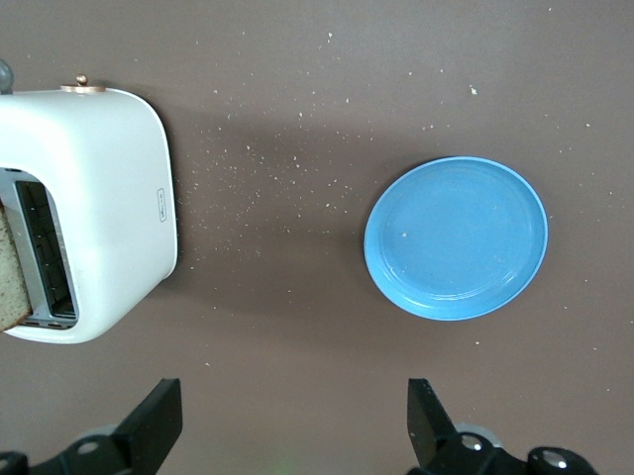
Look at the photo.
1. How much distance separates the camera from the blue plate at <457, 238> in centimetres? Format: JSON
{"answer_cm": 44.1}
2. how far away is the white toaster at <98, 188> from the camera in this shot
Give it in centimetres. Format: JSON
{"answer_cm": 31.6}
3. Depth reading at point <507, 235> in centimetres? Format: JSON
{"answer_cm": 43.1}
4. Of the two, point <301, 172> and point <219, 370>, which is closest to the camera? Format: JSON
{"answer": "point <301, 172>"}
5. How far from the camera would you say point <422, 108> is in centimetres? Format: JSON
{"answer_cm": 39.8}
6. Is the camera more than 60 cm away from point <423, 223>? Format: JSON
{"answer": false}
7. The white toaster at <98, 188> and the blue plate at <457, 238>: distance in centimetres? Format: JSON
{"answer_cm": 36.6}
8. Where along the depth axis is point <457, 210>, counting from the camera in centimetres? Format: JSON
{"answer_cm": 42.8}
